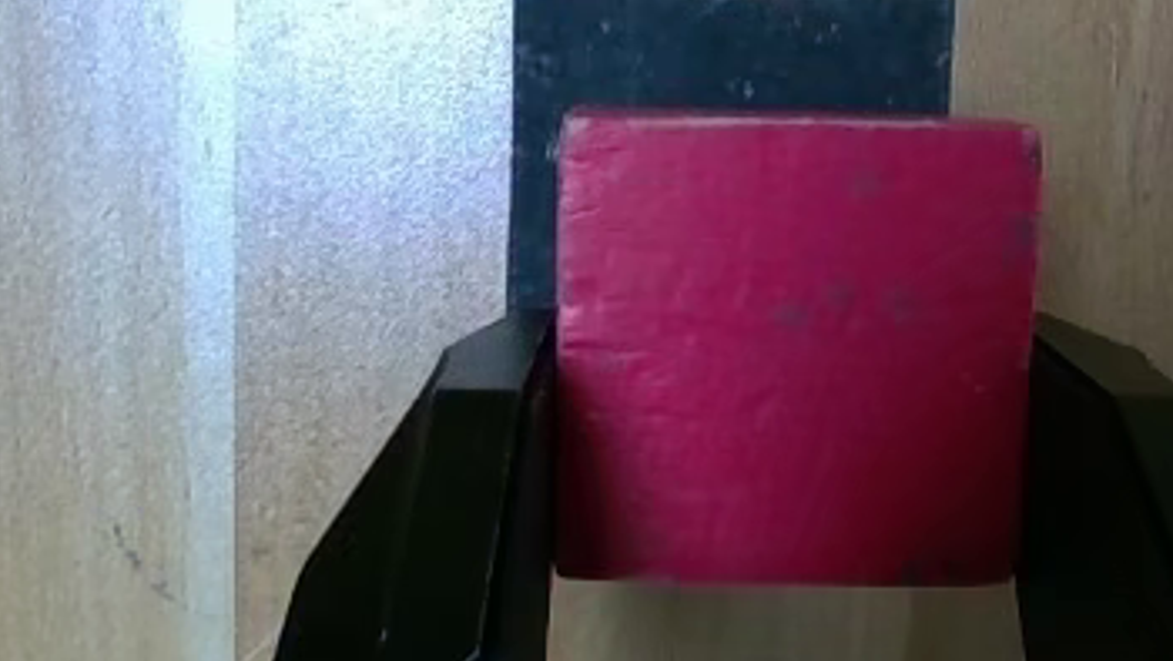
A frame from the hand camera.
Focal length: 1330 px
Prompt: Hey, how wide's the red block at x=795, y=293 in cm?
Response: About 3.8 centimeters

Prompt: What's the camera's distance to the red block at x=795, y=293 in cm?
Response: About 10.9 centimeters

